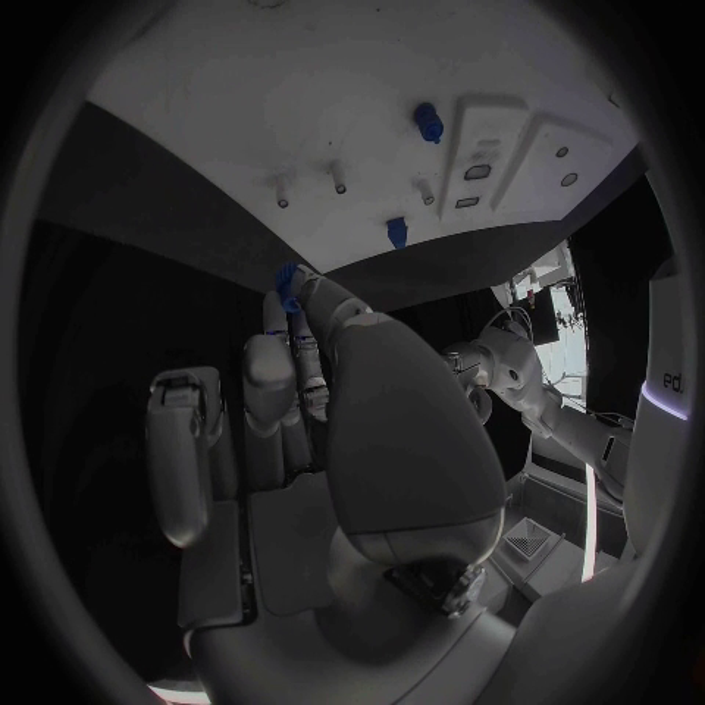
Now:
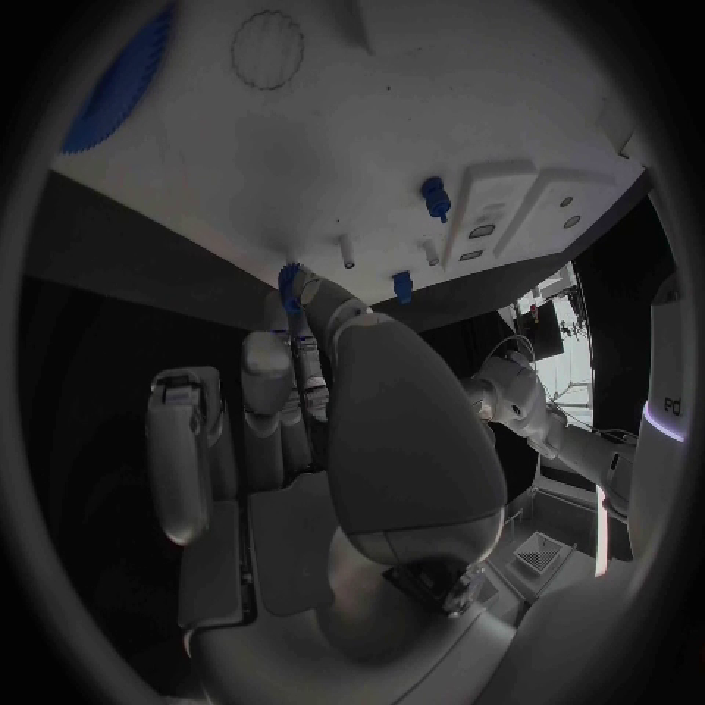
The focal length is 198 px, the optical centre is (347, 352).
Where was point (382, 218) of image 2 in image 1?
[375, 145]
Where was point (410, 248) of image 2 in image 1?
[405, 187]
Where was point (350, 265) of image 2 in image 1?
[342, 189]
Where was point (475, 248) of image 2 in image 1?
[471, 194]
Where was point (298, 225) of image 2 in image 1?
[290, 145]
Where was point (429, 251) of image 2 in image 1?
[424, 190]
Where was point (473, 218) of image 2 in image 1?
[468, 153]
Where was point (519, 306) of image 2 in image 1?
[515, 291]
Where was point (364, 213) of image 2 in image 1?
[357, 137]
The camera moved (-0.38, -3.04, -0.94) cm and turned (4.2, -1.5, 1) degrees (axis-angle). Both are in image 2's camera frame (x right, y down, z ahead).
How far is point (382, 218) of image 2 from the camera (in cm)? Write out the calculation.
Same point in image 1: (375, 145)
Lens distortion: too large to triangulate
Estimated depth ≈ 11.8 cm
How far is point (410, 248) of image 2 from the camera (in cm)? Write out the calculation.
Same point in image 1: (405, 187)
Lens distortion: too large to triangulate
Estimated depth ≈ 16.0 cm
